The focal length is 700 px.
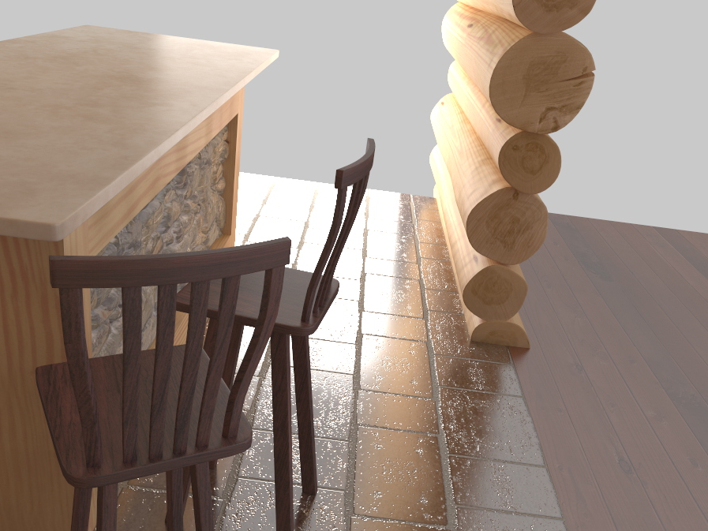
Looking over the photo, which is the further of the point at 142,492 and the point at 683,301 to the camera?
the point at 683,301

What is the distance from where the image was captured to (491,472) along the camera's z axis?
2.81 metres

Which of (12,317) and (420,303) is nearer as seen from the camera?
(12,317)

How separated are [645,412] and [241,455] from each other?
1.96 meters

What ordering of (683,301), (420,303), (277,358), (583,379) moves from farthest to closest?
(683,301)
(420,303)
(583,379)
(277,358)

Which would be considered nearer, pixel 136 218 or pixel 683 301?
pixel 136 218

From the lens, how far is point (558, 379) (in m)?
3.56

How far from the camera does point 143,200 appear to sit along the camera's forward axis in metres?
2.37

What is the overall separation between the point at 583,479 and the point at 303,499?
3.81 ft

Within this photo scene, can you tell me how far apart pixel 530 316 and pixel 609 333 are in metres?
0.46

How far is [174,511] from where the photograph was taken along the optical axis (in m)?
1.86

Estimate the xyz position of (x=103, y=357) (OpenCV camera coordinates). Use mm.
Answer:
(-602, 222, 1669)

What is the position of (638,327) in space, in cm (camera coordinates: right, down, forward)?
(173, 37, 427)

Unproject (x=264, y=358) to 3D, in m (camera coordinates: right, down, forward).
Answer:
(-0.43, 0.45, 3.38)

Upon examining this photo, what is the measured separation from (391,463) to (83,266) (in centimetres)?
196

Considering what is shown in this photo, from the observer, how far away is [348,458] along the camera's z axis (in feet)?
9.09

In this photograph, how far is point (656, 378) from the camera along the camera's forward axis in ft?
12.1

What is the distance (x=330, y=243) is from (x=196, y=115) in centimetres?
85

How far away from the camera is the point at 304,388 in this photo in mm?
2351

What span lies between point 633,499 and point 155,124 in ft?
7.46

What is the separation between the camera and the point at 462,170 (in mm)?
4129

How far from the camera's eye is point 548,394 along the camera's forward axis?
3.42 m

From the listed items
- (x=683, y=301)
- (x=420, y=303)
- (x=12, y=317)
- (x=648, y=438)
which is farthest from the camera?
(x=683, y=301)
